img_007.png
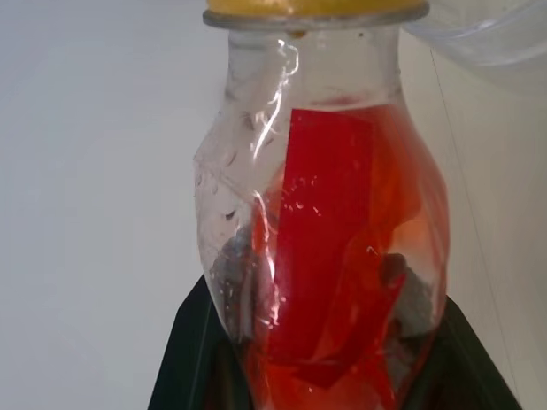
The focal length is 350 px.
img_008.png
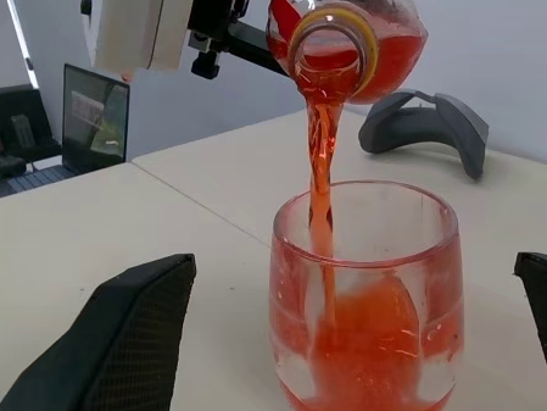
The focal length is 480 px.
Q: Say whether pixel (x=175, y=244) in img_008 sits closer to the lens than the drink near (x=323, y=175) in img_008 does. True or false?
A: false
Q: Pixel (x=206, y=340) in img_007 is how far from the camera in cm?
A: 6.3 cm
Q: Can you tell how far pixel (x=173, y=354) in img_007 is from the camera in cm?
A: 6.0 cm
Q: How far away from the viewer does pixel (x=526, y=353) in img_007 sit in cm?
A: 22.2 cm
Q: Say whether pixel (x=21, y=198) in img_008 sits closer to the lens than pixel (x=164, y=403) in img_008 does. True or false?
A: false
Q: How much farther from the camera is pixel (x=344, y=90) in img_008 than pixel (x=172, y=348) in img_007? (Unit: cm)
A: 12.6 cm
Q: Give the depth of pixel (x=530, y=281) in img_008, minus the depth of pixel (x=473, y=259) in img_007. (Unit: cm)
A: -15.9 cm
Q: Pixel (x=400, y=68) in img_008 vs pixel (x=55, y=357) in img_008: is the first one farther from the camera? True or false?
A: true
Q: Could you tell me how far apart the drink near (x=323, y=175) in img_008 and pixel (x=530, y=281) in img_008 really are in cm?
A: 11.4 cm
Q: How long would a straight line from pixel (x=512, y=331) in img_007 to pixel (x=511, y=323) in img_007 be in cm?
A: 0.5 cm
